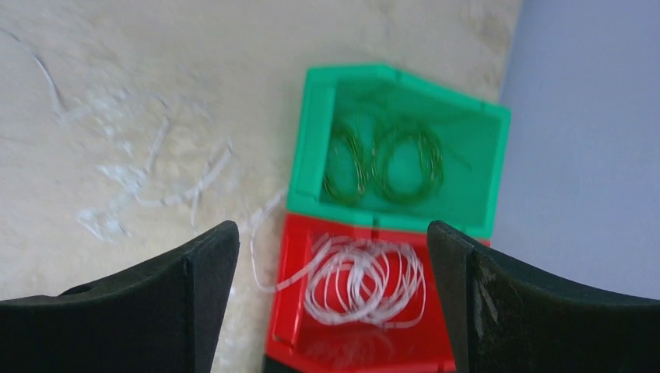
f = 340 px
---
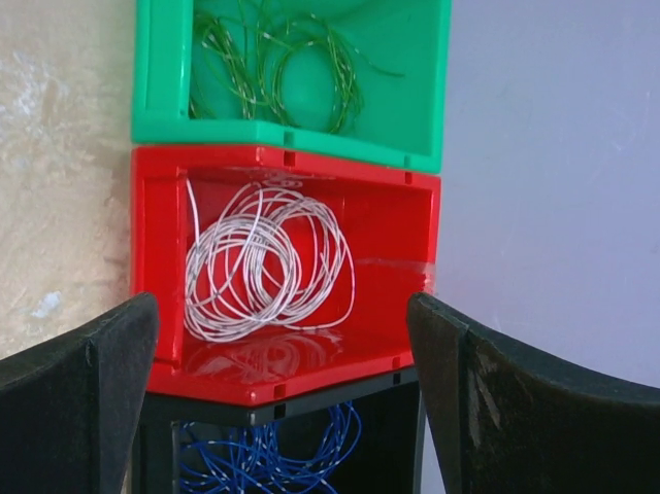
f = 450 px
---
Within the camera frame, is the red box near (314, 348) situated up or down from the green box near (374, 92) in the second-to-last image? down
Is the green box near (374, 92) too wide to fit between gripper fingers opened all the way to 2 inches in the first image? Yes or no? yes
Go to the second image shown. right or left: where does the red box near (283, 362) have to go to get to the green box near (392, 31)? right
